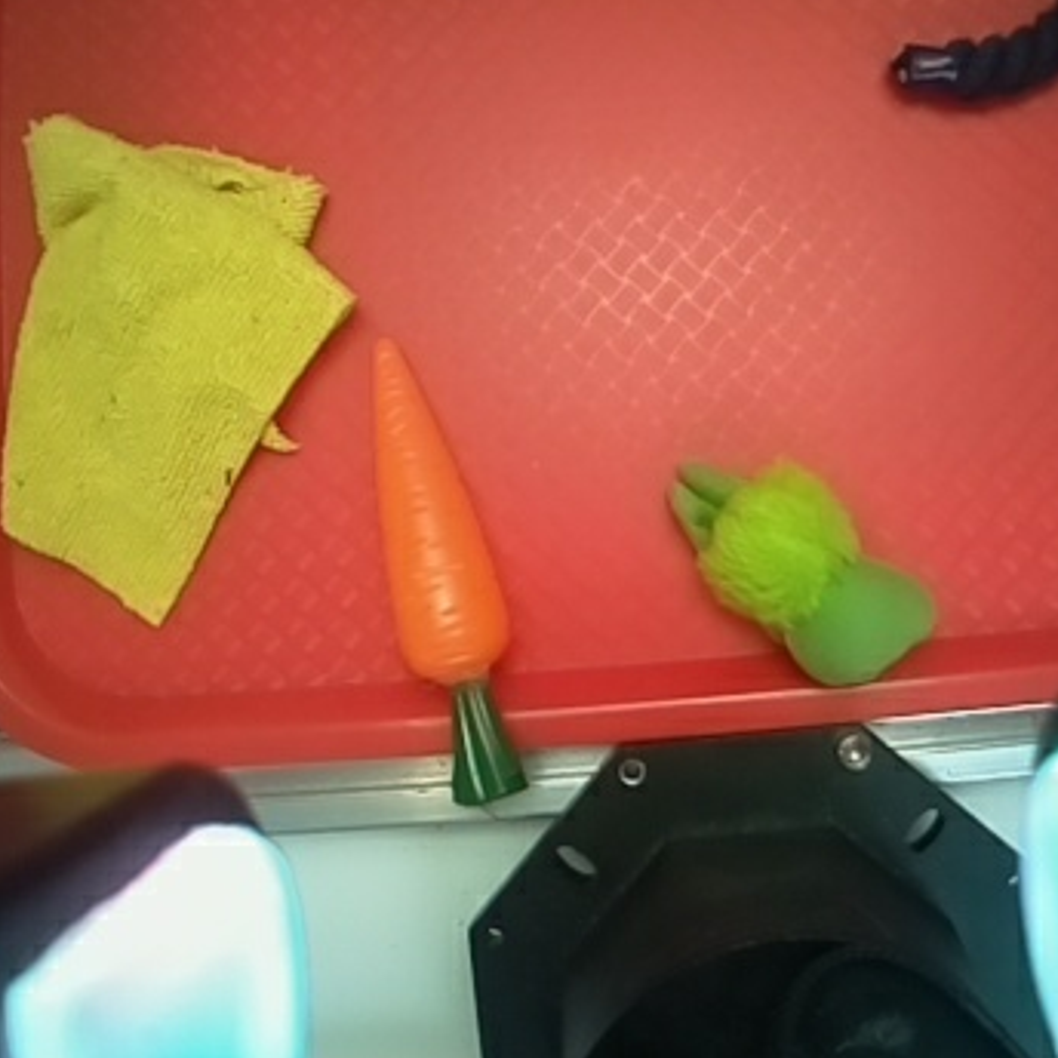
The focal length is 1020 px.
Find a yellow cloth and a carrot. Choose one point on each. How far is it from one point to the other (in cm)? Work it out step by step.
Yellow cloth: pixel (155, 361), depth ≈ 27.1 cm
Carrot: pixel (438, 539), depth ≈ 26.6 cm
Difference across the image ≈ 9.2 cm
Depth difference = 27.1 - 26.6 = 0.5 cm
Total distance = sqrt(difference across the image^2 + depth difference^2) = sqrt(9.2^2 + 0.5^2) = 9.2 cm
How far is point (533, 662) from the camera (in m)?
0.284
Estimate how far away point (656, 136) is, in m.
0.296
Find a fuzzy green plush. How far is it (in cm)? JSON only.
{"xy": [801, 567], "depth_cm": 25.6}
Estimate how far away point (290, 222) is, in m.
0.283
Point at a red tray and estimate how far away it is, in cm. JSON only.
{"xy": [635, 238], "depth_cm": 29.3}
